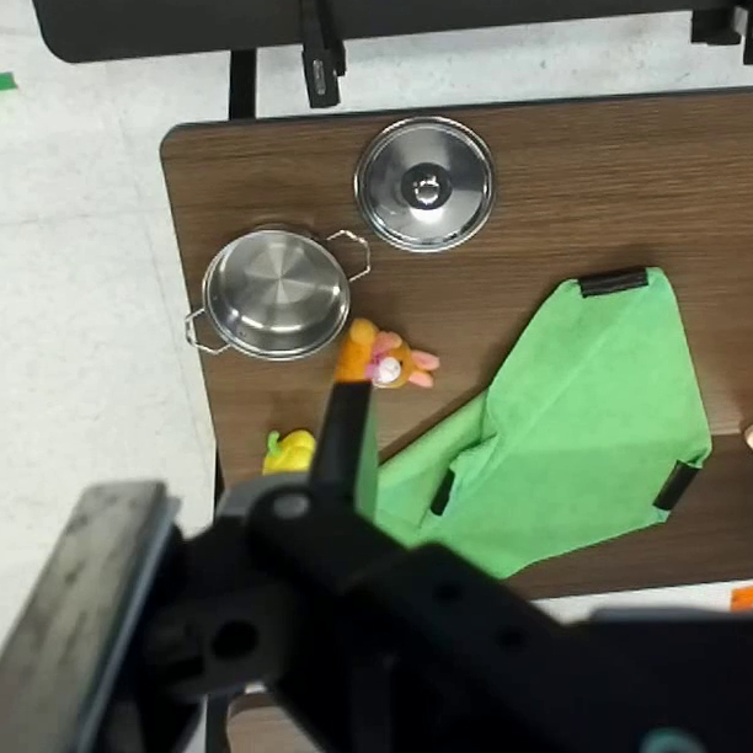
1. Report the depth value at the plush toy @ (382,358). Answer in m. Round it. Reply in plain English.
The camera sees the plush toy @ (382,358) at a depth of 0.69 meters.
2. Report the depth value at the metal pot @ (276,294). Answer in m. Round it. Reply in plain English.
The camera sees the metal pot @ (276,294) at a depth of 0.68 meters.
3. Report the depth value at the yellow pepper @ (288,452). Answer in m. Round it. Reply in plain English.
The camera sees the yellow pepper @ (288,452) at a depth of 0.73 meters.
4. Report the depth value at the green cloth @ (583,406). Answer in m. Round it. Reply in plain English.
The camera sees the green cloth @ (583,406) at a depth of 0.75 meters.
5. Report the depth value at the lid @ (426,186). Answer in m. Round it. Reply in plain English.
The camera sees the lid @ (426,186) at a depth of 0.65 meters.
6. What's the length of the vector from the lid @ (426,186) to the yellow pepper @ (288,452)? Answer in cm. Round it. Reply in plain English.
The distance from the lid @ (426,186) to the yellow pepper @ (288,452) is 24 centimeters.
